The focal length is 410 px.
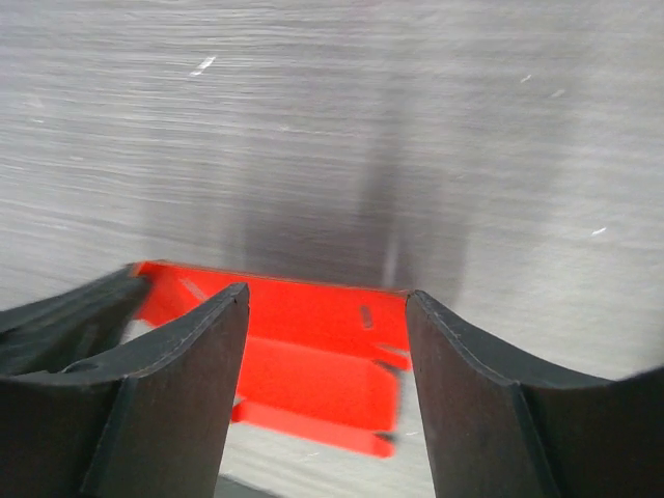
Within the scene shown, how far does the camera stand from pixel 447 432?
99mm

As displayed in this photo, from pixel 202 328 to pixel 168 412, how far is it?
2.5 centimetres

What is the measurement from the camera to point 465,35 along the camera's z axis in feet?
0.847

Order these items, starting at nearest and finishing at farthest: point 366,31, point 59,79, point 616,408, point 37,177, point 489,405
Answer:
1. point 616,408
2. point 489,405
3. point 366,31
4. point 59,79
5. point 37,177

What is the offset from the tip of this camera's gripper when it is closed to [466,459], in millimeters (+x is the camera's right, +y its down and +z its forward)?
(31, 27, -64)

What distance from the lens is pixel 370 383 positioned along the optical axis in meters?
0.324

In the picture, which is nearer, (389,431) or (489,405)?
(489,405)

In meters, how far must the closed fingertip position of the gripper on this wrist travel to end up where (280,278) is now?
0.188

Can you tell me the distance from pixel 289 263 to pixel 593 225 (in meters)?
0.215

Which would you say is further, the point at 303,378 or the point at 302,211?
the point at 303,378

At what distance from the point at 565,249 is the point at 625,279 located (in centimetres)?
4.0

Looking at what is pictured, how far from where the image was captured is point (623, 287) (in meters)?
0.260

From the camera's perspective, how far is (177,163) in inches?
13.37

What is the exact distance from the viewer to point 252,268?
0.338 metres

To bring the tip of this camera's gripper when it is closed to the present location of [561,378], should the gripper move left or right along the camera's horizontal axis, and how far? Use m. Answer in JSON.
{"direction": "right", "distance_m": 0.042}

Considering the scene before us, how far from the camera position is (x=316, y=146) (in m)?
0.301

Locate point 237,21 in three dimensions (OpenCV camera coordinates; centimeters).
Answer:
(-7.2, -16.9, 30.0)

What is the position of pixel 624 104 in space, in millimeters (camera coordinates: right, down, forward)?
(174, -86, 240)

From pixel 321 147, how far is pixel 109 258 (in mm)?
235

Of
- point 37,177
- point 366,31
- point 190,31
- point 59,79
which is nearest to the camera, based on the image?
point 366,31

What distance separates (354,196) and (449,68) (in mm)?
106

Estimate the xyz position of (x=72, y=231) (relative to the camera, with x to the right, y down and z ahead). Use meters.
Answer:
(-0.253, -0.016, 0.390)

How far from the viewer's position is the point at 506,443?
0.066 metres

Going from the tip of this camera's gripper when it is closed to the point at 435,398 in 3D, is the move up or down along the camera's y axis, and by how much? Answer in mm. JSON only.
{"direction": "down", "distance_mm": 23}

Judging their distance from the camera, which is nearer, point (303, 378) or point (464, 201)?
point (464, 201)

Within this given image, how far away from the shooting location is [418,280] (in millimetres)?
299

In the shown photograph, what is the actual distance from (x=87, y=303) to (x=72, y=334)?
0.056 ft
